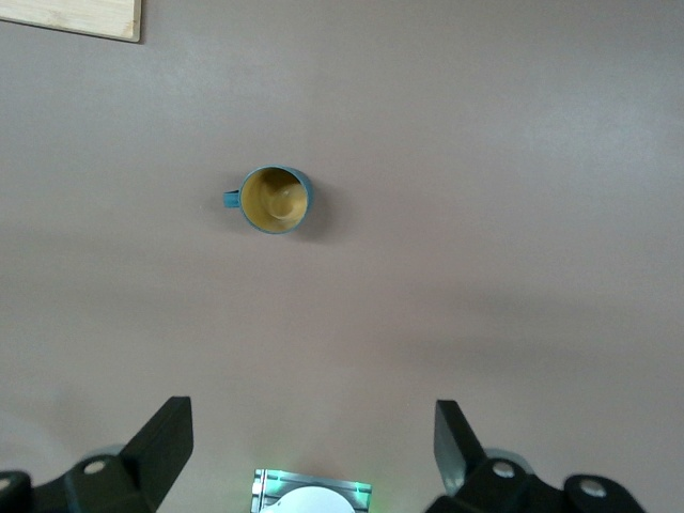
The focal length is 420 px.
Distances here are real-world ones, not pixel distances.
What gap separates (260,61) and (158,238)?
0.937 ft

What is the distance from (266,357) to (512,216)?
0.416m

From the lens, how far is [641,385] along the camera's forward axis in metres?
0.629

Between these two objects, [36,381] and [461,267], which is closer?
[461,267]

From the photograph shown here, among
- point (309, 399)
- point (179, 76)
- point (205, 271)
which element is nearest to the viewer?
point (179, 76)

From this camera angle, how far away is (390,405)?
2.117ft

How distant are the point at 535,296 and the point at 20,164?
0.761 meters

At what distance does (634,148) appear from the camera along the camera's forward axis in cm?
55.4

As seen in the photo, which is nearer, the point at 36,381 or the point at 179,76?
the point at 179,76

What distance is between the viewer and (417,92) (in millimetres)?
545

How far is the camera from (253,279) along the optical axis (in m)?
0.607

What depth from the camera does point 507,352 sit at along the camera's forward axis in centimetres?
62.2

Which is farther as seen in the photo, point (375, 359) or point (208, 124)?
point (375, 359)

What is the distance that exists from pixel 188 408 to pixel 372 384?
0.516 meters

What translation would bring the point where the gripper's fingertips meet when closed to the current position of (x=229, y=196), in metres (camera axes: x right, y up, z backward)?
(-0.130, 0.136, -0.341)

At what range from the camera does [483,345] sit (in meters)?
0.620

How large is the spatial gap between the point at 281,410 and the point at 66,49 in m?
0.594

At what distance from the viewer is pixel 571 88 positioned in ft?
1.770

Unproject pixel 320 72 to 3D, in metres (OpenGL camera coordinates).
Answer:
(-0.033, 0.245, -0.543)

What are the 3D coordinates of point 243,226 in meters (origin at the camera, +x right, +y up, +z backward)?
(-0.145, 0.046, -0.590)

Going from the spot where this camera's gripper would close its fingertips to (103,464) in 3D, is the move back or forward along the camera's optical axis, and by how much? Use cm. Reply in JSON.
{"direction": "back", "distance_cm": 5.6}

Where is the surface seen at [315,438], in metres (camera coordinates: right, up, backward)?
(-0.046, -0.290, -0.661)

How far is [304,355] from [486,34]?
0.511 m

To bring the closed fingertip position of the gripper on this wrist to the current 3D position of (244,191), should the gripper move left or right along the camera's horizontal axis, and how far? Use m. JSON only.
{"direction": "left", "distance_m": 0.111}

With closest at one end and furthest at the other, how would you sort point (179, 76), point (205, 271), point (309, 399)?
point (179, 76), point (205, 271), point (309, 399)

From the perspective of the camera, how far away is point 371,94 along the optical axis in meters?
0.547

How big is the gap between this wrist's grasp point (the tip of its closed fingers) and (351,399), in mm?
507
